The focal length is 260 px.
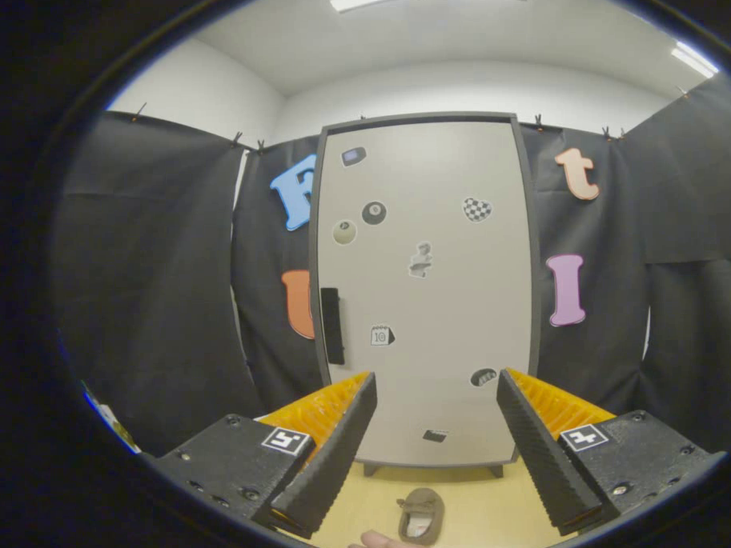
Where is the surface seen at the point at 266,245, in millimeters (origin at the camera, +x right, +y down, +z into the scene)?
(-482, -151, 1162)

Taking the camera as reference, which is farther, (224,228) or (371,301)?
(224,228)

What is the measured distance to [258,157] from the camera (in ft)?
3.953

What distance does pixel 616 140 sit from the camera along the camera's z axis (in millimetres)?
564

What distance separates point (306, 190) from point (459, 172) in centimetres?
86.4

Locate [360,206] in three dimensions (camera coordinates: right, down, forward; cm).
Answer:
(-1.2, -13.6, 44.6)

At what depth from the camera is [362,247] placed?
0.443 meters

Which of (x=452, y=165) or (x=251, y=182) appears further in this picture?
(x=251, y=182)

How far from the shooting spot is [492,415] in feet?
1.199

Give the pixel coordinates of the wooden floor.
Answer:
[486, 514]

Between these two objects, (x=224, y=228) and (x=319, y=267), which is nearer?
(x=319, y=267)

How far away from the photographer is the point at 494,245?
370 mm

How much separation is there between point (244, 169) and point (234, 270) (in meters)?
0.603

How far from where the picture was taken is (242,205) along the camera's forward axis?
1.157 meters

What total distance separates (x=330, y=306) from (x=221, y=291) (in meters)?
0.847

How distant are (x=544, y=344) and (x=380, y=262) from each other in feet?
2.648

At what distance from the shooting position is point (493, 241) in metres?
0.371

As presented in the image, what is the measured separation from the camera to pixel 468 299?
1.261 feet
